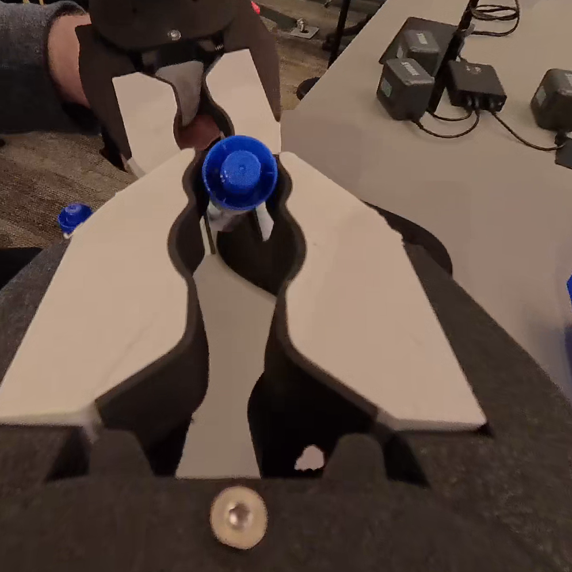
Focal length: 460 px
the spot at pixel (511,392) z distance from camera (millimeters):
75
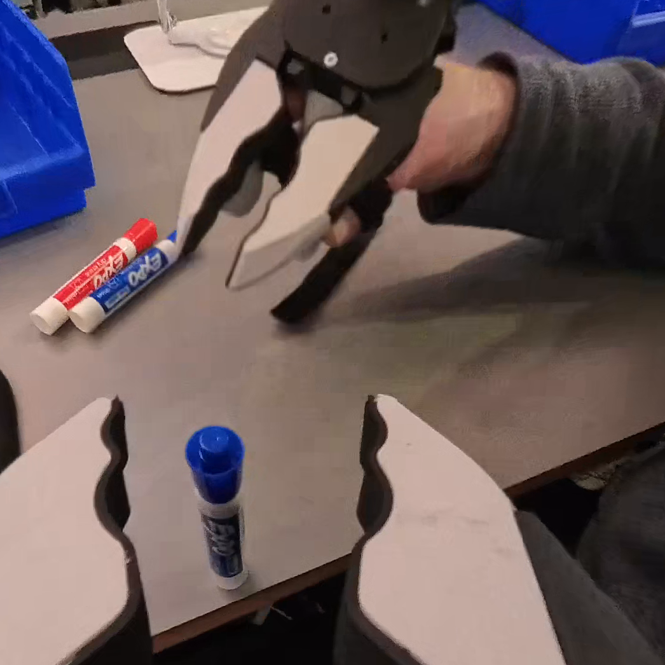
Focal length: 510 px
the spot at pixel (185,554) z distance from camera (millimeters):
234
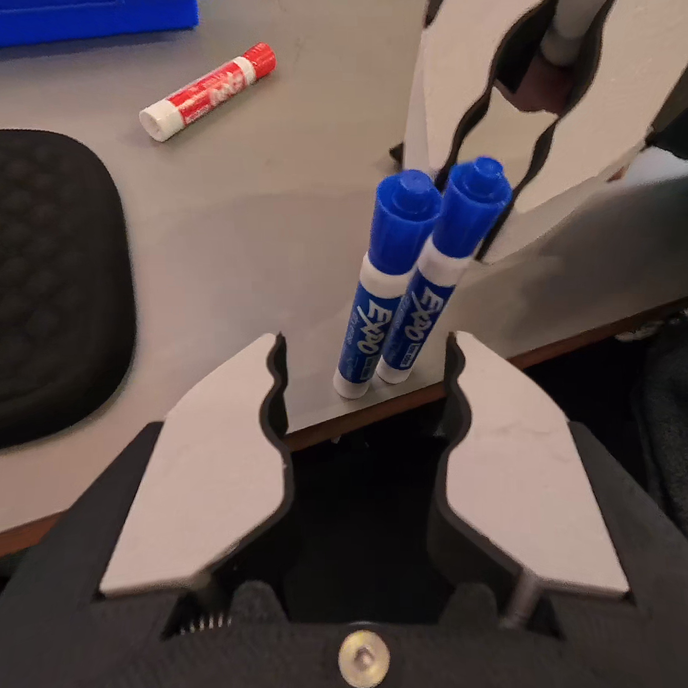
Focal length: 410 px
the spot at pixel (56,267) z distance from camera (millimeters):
204
